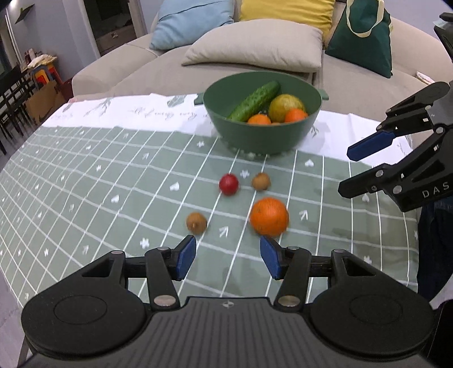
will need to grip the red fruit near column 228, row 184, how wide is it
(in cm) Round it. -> Roughly 3 cm
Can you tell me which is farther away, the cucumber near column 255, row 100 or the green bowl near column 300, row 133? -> The cucumber
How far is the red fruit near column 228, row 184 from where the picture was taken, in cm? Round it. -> Roughly 28 cm
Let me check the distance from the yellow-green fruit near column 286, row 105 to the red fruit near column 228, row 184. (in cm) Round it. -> Roughly 17 cm
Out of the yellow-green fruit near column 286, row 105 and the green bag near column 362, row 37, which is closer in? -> The yellow-green fruit
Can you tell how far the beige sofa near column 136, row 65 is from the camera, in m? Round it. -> Roughly 0.77 m
